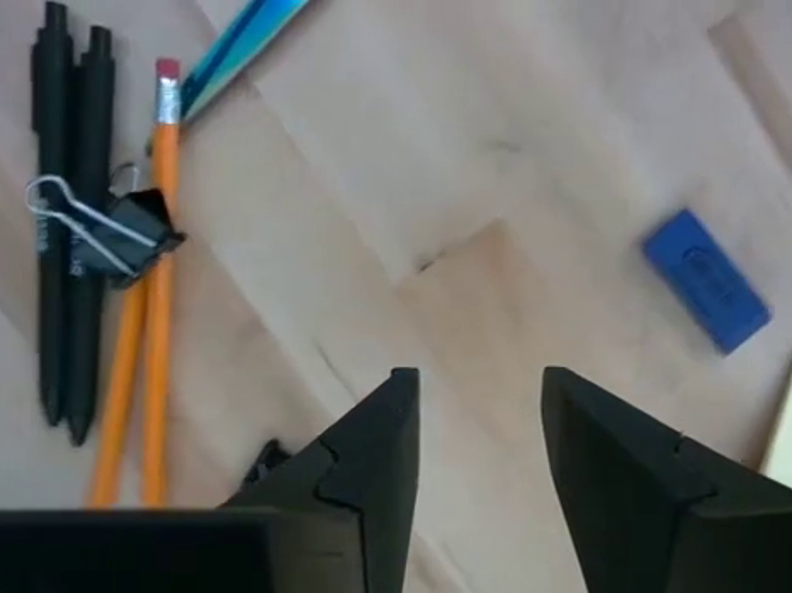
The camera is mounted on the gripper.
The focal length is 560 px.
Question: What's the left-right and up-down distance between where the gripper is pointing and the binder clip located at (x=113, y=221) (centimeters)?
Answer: left 11.4; up 1.9

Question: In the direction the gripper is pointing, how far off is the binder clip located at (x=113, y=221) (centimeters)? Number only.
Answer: 7.7

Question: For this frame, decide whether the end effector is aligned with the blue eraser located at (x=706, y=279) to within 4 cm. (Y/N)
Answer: N

